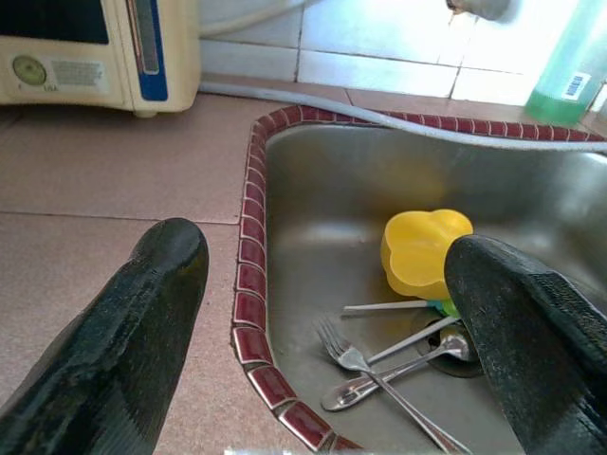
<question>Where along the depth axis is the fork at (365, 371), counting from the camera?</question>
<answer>340 millimeters.</answer>
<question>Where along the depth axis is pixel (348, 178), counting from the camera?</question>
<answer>429 millimeters.</answer>
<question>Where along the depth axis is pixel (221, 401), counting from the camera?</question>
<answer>149 millimeters.</answer>
